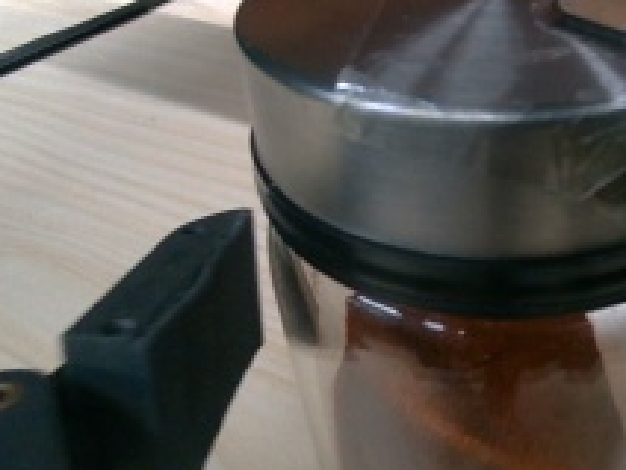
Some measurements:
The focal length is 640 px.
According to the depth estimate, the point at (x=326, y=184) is 70 millimetres from the camera.
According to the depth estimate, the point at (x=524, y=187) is 59 millimetres from the camera.
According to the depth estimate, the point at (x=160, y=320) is 73 millimetres from the camera.
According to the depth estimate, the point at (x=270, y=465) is 190 millimetres from the camera.
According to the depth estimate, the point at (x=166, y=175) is 328 millimetres from the camera.
